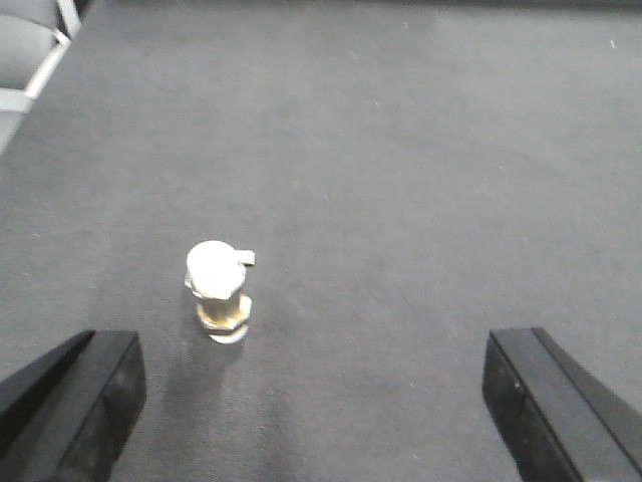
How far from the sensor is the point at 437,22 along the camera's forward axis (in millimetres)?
779

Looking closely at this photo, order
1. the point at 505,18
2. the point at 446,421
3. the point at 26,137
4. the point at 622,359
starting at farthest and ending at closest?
the point at 505,18
the point at 26,137
the point at 622,359
the point at 446,421

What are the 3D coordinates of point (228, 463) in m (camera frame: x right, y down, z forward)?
(-0.056, 0.169, 0.346)

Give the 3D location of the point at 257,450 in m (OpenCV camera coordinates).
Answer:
(-0.037, 0.163, 0.352)

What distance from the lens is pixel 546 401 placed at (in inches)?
3.43

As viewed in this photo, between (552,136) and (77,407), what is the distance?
0.626 metres

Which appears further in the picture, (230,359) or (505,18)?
(505,18)

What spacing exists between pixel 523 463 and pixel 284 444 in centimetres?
29.5

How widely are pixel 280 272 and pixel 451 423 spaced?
18.7cm

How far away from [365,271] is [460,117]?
274 mm

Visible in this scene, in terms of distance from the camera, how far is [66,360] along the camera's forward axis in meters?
0.100

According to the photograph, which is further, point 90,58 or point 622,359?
point 90,58

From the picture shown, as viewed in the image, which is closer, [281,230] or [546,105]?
[281,230]

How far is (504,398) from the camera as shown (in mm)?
99

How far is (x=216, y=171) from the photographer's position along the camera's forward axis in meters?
0.541

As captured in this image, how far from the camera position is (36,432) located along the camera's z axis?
8.1 centimetres

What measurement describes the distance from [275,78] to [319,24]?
16.1cm

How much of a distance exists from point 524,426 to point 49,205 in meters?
0.504

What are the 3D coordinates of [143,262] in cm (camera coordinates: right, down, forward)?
(-15.1, 4.0, 45.5)

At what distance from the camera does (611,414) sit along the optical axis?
82 millimetres

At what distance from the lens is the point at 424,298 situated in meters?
0.441

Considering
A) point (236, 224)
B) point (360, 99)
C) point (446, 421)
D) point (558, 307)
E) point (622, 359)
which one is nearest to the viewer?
point (446, 421)

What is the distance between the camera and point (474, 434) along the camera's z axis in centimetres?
36.4
